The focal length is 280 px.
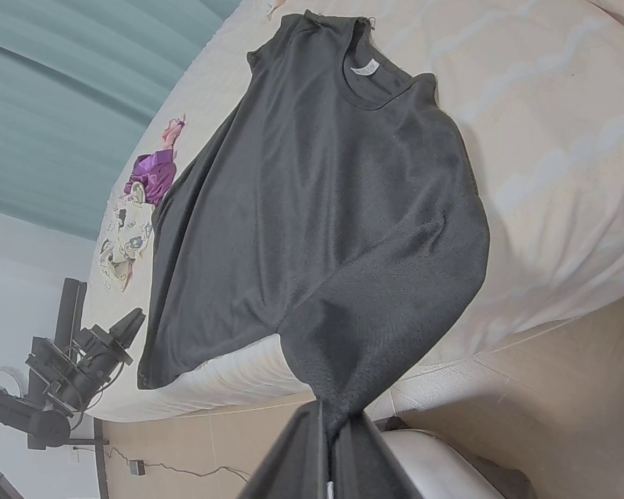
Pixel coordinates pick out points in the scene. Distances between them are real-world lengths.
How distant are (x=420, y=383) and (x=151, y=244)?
698 mm

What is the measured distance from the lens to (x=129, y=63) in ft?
4.29

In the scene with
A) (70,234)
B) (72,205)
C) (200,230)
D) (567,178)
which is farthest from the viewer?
(70,234)

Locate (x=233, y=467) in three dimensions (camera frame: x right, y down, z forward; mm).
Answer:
(-292, 784, 827)

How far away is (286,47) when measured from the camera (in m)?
0.41

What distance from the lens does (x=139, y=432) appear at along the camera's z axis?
56.71 inches

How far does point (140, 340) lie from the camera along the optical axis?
52.1 cm

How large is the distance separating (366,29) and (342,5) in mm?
143

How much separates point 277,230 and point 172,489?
1.59m

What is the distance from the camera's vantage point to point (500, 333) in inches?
9.75

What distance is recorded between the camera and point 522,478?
30.4 centimetres

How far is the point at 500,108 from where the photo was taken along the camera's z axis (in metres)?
0.16

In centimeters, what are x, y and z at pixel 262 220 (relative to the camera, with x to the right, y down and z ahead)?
(-5.4, -3.2, 30.1)

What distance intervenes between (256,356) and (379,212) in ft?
0.63

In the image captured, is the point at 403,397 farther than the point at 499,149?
Yes

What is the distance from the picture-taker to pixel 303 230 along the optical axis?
0.848 ft

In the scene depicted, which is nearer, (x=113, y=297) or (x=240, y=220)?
(x=240, y=220)

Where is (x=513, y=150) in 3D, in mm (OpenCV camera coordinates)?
(132, -66, 153)

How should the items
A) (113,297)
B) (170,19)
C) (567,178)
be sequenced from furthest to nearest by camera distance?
(170,19), (113,297), (567,178)

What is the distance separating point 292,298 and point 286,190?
11.7 cm

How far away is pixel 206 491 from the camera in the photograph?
2.880ft

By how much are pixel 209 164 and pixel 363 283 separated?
1.302 ft
